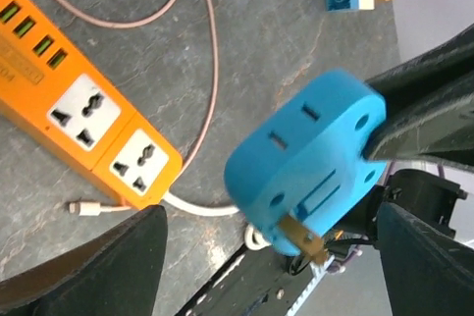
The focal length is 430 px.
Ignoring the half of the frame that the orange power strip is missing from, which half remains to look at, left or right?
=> left
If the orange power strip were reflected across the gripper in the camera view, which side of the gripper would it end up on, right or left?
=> right
